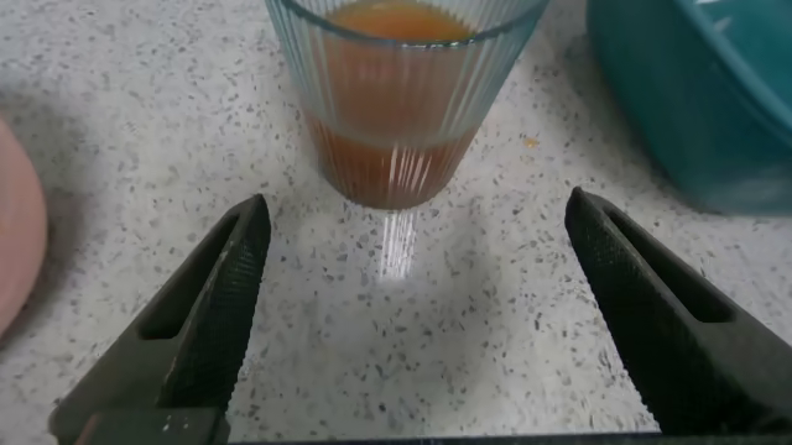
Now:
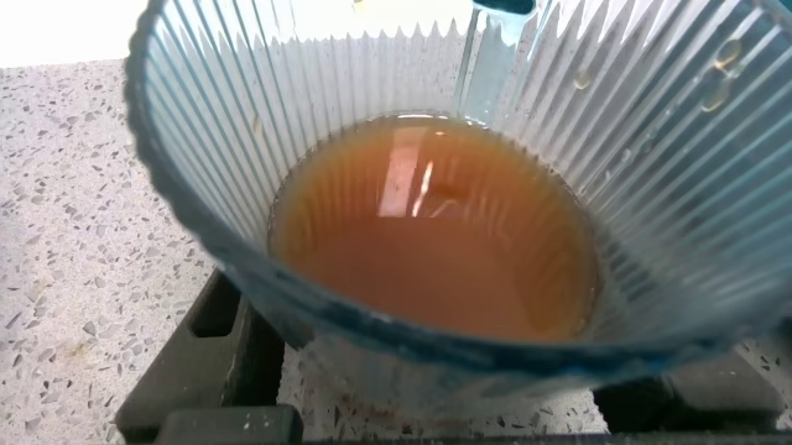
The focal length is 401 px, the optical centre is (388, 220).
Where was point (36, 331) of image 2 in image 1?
[137, 173]
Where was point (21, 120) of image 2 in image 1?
[71, 29]
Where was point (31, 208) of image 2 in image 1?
[105, 94]
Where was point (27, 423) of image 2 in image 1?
[151, 222]
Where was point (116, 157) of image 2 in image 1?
[156, 54]
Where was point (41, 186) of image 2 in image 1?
[106, 78]
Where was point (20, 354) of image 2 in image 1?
[132, 186]
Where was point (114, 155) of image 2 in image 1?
[154, 52]
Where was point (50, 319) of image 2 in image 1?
[144, 165]
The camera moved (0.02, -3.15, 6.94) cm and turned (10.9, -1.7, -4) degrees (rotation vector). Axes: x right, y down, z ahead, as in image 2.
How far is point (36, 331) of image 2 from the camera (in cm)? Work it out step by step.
Match in image 1: (137, 173)
Lens distortion: small
Corrected for the turn = (137, 173) rotated by (-10.9, 1.7, 4) degrees = (156, 233)
Shift in x = 156 - 36 = 120 px
Pixels from centre = 156 - 388 = -232 px
Depth = (focal length × move right - pixels from centre × move ahead) / shift = (401 × 0.02 - (-232) × 6.94) / 120 = (8.02 - (-1610.08)) / 120 = 1618.1 / 120 = 13.5 cm
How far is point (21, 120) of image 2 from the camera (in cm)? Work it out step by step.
Match in image 1: (71, 29)
Lens distortion: small
Corrected for the turn = (71, 29) rotated by (-10.9, 1.7, 4) degrees = (121, 100)
Shift in x = 121 - 21 = 100 px
Pixels from centre = 121 - 388 = -267 px
Depth = (focal length × move right - pixels from centre × move ahead) / shift = (401 × 0.02 - (-267) × 6.94) / 100 = (8.02 - (-1852.98)) / 100 = 1861 / 100 = 18.6 cm
